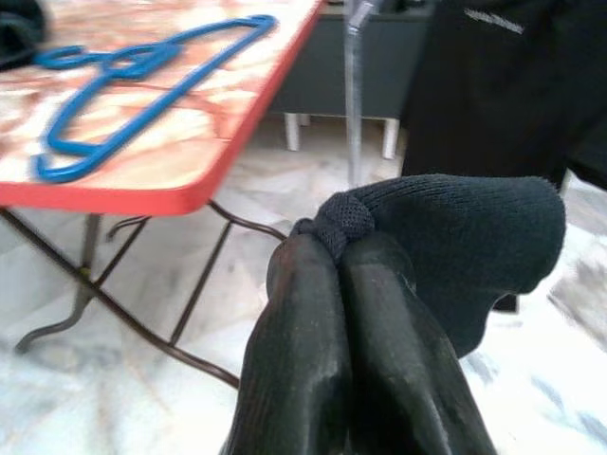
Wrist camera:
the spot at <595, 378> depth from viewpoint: 33.2 inches
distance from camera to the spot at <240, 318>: 38.6 inches
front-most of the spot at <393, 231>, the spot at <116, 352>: the spot at <393, 231>
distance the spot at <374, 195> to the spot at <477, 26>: 25.6 inches
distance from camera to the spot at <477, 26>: 23.9 inches
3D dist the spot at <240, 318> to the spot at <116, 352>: 11.9 inches
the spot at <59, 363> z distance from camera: 35.0 inches
